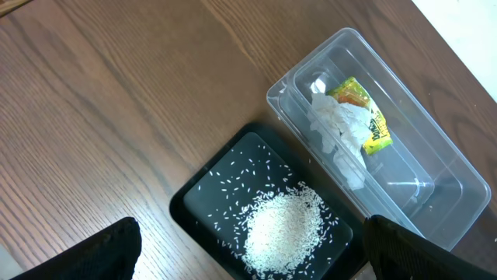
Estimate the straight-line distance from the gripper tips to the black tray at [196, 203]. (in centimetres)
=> Close to 31.2cm.
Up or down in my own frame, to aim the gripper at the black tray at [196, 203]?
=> Move the gripper down.
